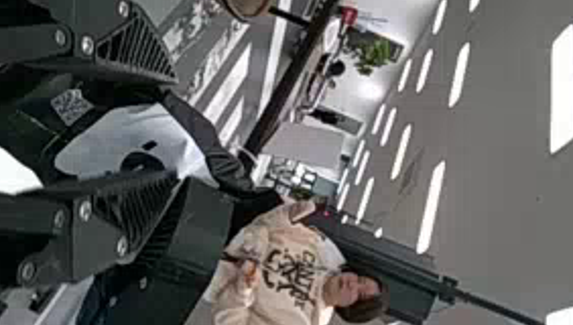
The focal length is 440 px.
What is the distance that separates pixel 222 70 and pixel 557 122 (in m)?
2.887

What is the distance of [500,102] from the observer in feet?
14.756

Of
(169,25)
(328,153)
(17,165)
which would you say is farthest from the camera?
(169,25)

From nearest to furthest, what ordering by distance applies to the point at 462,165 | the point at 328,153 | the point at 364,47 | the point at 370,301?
the point at 328,153, the point at 370,301, the point at 462,165, the point at 364,47

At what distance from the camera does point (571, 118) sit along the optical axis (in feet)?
10.024

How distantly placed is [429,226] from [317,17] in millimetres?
3887

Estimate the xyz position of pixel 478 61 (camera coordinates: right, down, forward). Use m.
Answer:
(2.603, -1.363, 5.691)

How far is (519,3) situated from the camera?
16.450 feet

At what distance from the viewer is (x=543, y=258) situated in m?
2.863

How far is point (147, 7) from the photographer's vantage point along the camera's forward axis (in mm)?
2308

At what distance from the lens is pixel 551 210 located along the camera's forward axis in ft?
9.719

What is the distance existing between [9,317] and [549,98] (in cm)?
400.9

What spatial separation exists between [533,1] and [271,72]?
141.90 inches

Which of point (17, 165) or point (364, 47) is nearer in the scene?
point (17, 165)

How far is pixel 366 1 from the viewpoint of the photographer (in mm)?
9387

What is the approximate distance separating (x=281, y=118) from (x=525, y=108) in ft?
10.624

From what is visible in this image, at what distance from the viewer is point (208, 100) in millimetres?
4094

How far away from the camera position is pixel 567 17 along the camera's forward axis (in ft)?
12.072

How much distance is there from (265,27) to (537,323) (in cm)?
409.1

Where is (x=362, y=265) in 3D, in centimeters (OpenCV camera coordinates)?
(34.4, 45.6, 198.4)

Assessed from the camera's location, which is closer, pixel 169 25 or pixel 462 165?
pixel 169 25

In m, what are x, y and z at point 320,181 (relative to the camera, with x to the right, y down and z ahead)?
(0.798, 0.433, 10.273)

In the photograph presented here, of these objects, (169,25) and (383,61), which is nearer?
(169,25)
